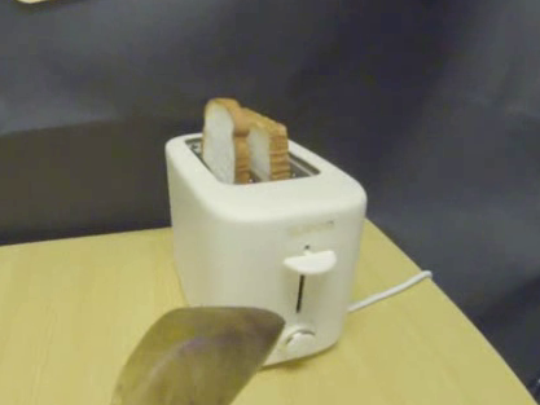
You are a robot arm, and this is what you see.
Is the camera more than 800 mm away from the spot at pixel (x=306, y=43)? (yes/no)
no

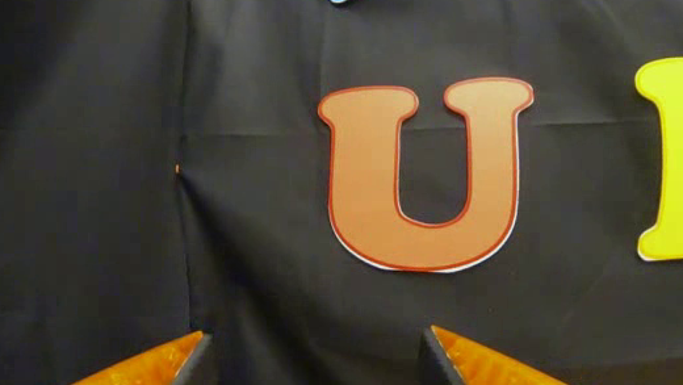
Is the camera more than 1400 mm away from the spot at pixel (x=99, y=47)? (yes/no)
no

